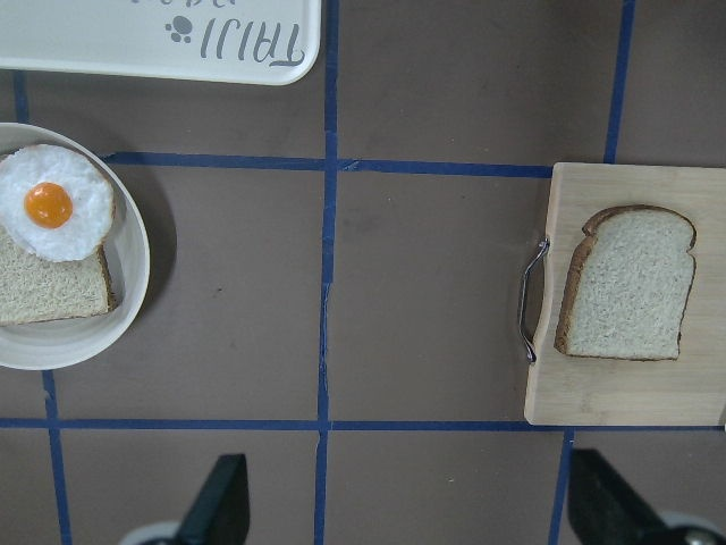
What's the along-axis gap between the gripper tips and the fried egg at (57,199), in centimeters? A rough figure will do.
25 centimeters.
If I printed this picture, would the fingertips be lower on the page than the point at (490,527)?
No.
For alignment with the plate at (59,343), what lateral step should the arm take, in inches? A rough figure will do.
Left 11 inches.
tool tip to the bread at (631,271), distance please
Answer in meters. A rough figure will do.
0.36 meters.
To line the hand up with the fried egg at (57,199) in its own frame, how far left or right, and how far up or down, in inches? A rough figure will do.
Left 10 inches and up 3 inches.
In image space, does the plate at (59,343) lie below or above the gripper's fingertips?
Above.
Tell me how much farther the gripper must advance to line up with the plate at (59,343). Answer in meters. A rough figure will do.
0.28 meters.
